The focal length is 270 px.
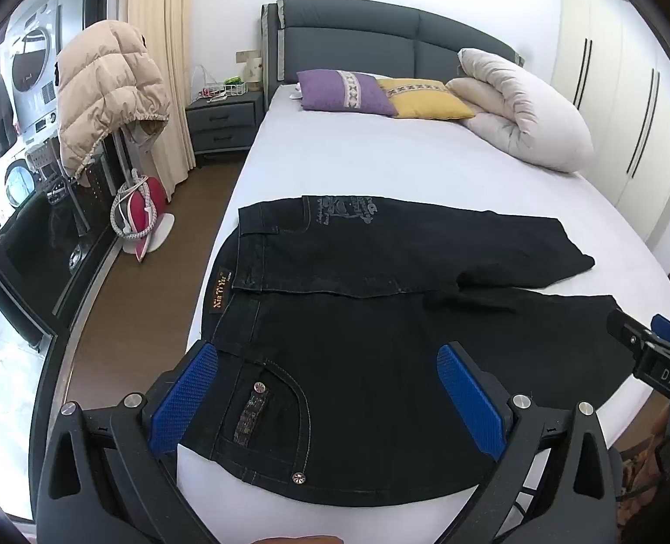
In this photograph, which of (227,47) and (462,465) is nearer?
(462,465)

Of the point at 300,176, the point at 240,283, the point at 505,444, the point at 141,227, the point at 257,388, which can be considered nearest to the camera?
the point at 505,444

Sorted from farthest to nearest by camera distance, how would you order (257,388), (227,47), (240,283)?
(227,47), (240,283), (257,388)

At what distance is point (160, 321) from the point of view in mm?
865

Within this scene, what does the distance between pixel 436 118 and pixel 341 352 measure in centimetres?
123.2

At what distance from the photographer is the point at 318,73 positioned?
103.4cm

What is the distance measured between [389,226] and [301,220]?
0.14m

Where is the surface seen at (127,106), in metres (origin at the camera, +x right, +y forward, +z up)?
(-0.766, 0.644, 0.615)

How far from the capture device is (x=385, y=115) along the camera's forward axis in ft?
3.36

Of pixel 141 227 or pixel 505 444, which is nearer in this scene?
pixel 505 444

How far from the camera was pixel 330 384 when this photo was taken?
0.774ft

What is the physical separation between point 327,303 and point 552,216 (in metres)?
0.71

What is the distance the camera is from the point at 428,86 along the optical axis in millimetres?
1078

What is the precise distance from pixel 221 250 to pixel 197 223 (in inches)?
42.16

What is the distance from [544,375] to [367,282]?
271 millimetres

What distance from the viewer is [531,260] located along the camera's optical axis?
406 millimetres

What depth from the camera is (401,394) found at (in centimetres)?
23.6

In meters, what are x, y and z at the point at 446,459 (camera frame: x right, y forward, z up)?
(0.103, 0.189, -0.170)

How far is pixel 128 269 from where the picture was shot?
100.6 centimetres

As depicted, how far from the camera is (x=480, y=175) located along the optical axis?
0.67 m

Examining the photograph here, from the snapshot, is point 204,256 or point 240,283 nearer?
point 240,283

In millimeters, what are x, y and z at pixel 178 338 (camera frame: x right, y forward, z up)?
(-551, 832, -239)

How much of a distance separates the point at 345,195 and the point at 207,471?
48.5cm
